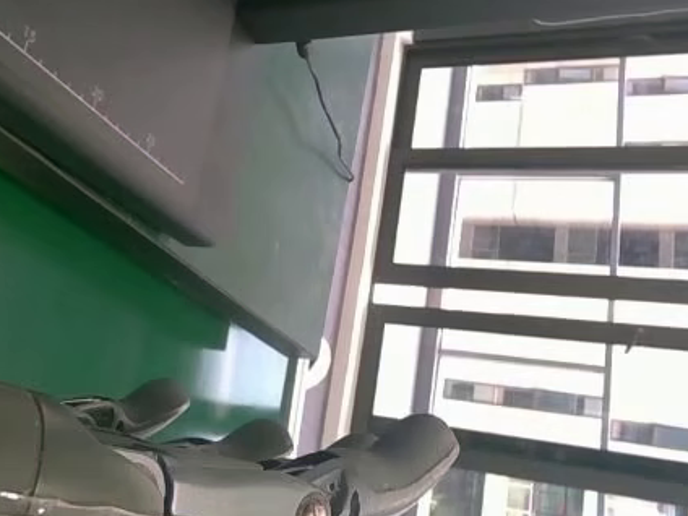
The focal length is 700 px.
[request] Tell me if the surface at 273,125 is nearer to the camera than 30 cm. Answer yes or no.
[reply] No
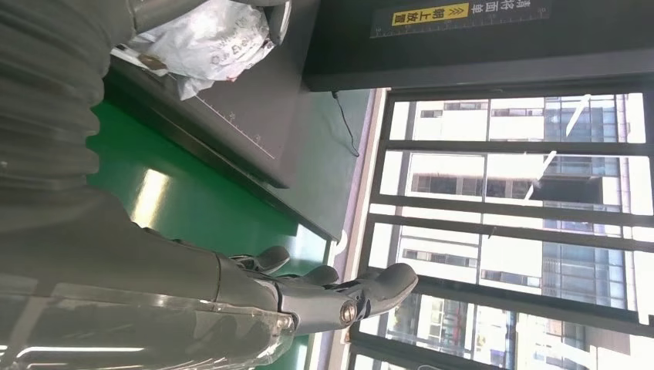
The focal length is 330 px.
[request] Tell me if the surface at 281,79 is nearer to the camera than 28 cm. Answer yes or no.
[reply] No
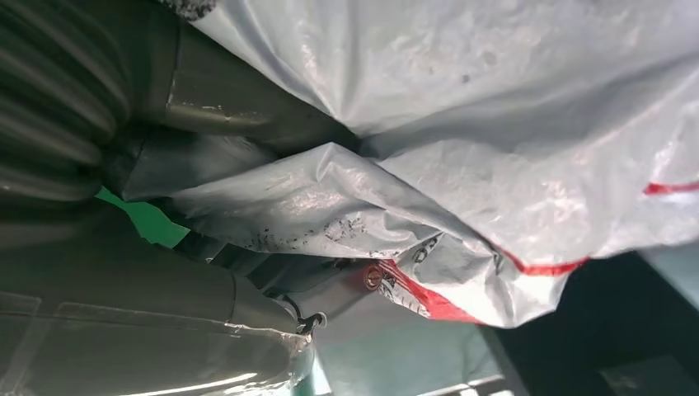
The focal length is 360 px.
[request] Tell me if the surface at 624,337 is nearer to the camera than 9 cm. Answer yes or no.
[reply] No
